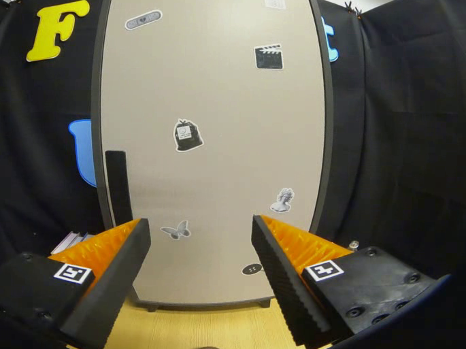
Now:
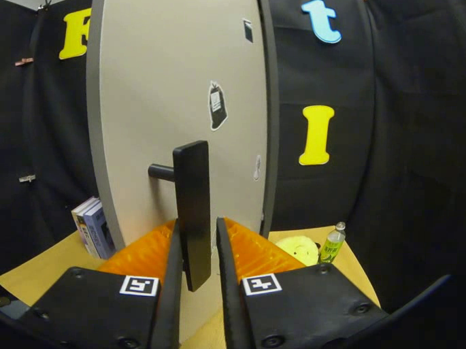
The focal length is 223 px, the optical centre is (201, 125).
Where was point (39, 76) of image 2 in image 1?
[2, 80]
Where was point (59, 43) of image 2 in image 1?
[28, 42]
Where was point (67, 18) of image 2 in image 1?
[40, 12]
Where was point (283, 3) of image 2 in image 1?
hidden
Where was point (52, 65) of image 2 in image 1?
[17, 68]
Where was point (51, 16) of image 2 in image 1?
[23, 10]
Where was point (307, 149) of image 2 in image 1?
hidden
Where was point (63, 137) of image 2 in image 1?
[28, 156]
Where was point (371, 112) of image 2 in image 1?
[358, 130]
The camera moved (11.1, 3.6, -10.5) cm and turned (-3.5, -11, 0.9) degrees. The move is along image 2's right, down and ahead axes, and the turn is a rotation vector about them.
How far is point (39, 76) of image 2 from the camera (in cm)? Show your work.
Same point in image 1: (2, 80)
Lens distortion: too large to triangulate
Depth by eye ~ 87.6 cm
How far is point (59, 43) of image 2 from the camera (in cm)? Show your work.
Same point in image 1: (28, 42)
Lens distortion: too large to triangulate
Depth by eye ~ 85.8 cm
